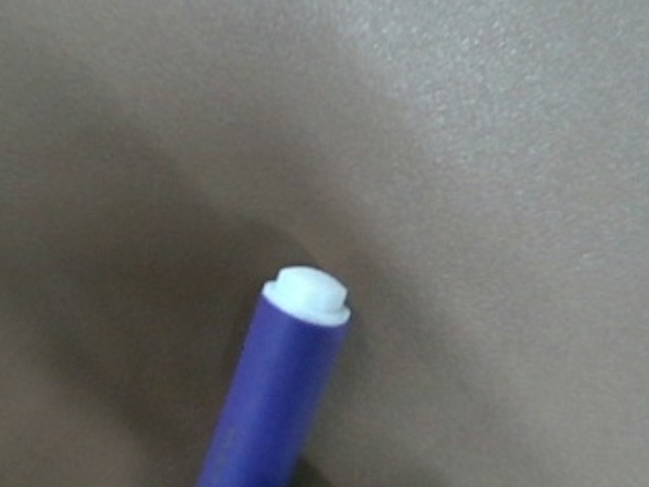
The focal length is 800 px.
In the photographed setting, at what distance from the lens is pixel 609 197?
13.9cm

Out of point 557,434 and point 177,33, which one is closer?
point 177,33

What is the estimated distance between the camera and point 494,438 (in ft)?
0.485

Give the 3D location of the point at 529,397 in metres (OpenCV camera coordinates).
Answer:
(0.036, 0.027, 0.146)

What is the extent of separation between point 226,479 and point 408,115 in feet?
0.221

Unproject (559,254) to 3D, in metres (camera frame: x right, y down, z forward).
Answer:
(0.039, 0.002, 0.141)

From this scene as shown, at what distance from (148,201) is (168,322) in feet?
0.072

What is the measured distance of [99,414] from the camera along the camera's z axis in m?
0.140

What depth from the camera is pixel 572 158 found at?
0.137 metres

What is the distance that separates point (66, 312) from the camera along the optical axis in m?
0.135

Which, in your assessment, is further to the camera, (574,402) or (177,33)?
(574,402)

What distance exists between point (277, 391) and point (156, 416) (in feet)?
0.093

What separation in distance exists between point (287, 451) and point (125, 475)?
0.034 m

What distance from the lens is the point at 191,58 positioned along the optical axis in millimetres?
128

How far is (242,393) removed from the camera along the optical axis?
0.426ft

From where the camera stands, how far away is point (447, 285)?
140 mm

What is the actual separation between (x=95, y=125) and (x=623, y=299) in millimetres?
94

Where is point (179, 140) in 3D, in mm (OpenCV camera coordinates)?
(-24, -17, 131)

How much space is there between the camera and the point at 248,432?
0.422 feet

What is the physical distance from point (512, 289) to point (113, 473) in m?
0.079
